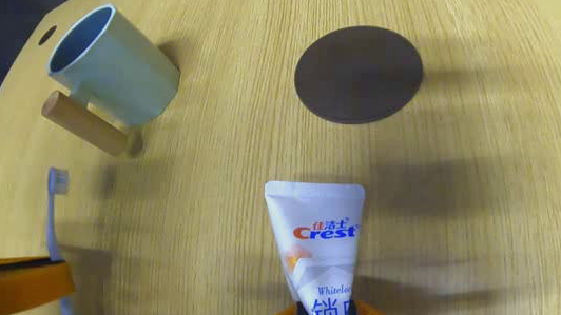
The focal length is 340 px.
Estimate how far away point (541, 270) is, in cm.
13.7
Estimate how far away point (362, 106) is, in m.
0.192
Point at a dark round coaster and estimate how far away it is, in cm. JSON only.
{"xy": [358, 71], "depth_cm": 20.2}
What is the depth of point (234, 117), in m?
0.217
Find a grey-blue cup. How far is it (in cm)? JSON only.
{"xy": [114, 71], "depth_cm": 18.5}
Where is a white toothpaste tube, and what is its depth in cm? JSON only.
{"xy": [315, 208], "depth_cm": 14.5}
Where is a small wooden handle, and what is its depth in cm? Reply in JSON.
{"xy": [68, 113], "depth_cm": 16.1}
